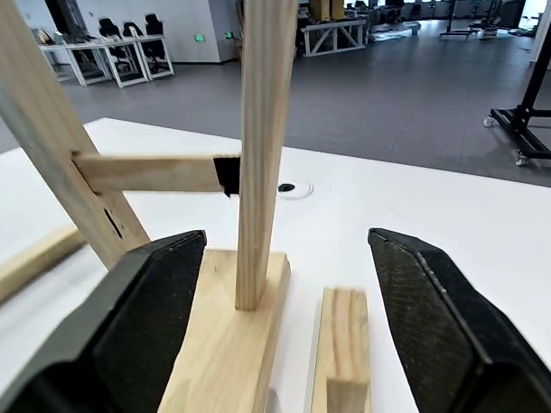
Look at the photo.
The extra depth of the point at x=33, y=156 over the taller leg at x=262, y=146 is 3.4 cm.
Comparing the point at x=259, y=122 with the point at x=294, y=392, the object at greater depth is the point at x=294, y=392.
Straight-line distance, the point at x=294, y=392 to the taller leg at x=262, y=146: 16.6 cm.
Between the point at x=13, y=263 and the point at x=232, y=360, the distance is 28.6 cm.
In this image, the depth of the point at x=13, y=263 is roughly 30.1 cm.
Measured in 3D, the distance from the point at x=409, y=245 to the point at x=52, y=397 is 8.4 cm.
